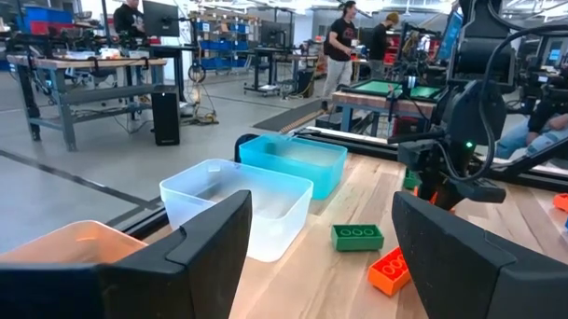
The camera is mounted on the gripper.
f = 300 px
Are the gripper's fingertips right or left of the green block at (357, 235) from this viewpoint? left
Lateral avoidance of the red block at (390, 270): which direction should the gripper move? left
